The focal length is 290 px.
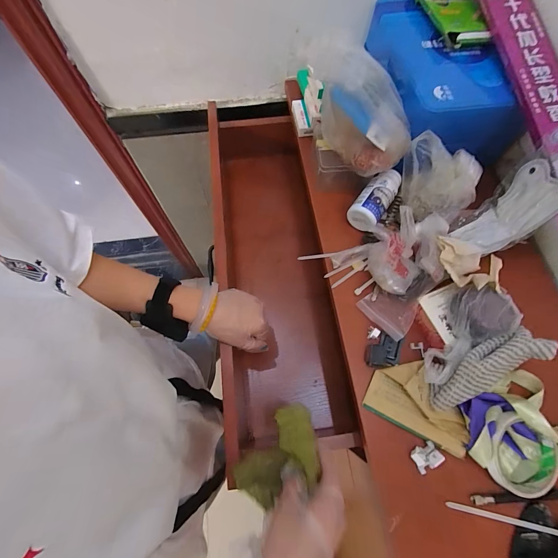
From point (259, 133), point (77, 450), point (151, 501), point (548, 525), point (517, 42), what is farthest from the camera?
point (259, 133)

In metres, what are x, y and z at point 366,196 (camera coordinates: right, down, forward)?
(0.140, -0.131, 0.459)

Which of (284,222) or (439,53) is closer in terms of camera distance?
(439,53)

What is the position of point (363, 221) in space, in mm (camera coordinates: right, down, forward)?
(134, -92, 459)

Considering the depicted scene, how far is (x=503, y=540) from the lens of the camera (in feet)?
1.11

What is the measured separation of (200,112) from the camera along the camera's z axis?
662mm

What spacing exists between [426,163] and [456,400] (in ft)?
1.05

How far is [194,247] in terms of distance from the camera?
1.22 m

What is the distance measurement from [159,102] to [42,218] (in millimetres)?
477

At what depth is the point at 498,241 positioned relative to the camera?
0.44 m

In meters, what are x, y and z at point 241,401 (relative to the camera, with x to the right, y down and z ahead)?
(-0.069, 0.228, 0.536)

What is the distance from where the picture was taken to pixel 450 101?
425mm

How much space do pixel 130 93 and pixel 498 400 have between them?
0.85 m

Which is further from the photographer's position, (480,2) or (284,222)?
(284,222)

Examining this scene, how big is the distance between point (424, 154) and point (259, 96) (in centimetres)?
42.4

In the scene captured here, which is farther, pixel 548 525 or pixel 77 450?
pixel 548 525

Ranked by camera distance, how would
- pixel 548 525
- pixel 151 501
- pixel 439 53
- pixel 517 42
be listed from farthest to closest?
pixel 439 53 > pixel 517 42 > pixel 548 525 > pixel 151 501

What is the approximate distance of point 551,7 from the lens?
343 mm

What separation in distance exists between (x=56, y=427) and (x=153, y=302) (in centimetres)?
20.1

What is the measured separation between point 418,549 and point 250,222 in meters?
0.62

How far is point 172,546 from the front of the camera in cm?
37.7

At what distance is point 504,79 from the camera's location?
0.42 m

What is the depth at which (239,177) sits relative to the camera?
720 millimetres
